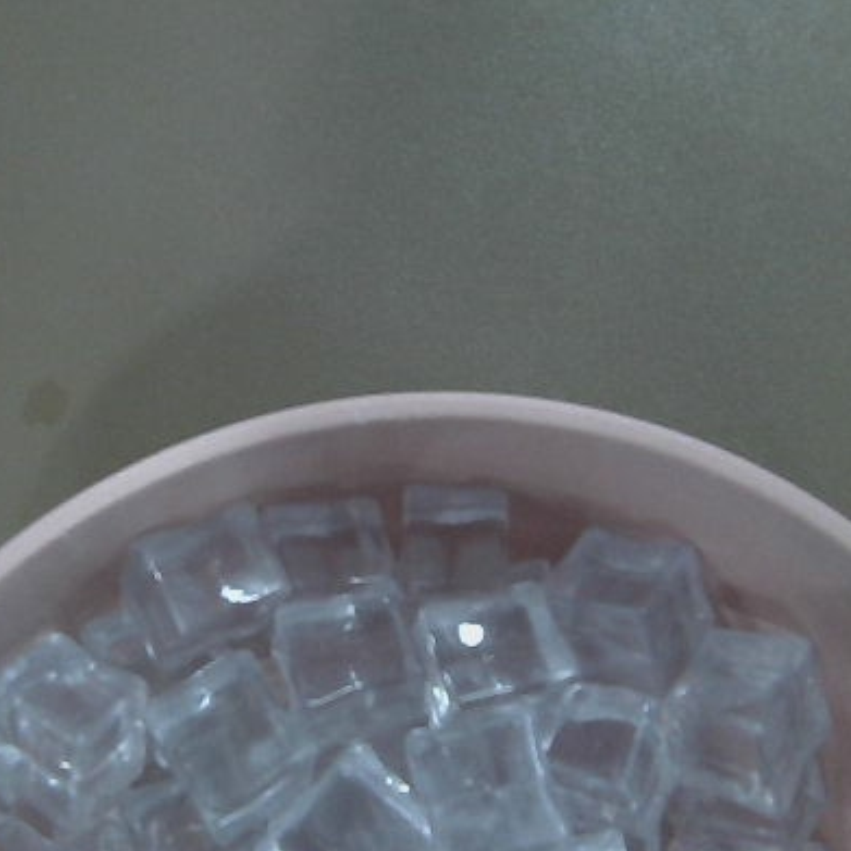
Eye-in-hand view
For a narrow frame that holds only half the photo, right or left, which half should go in so the ice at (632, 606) is excluded? Format: JSON

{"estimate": "left"}

If this photo were printed as a transparency, would the ice appear on the left or right when viewed face-up? Format: JSON

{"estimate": "right"}

